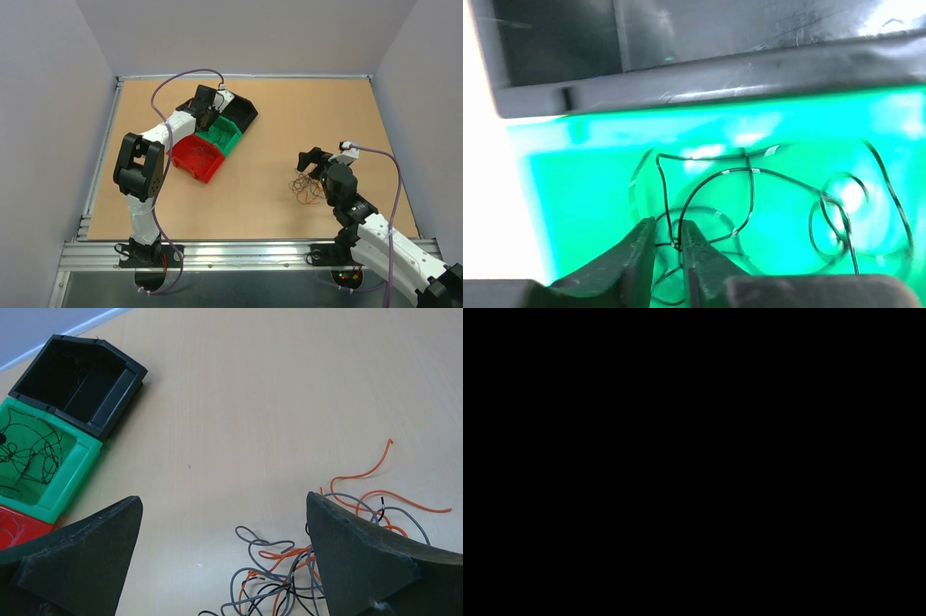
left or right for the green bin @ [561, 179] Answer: Left
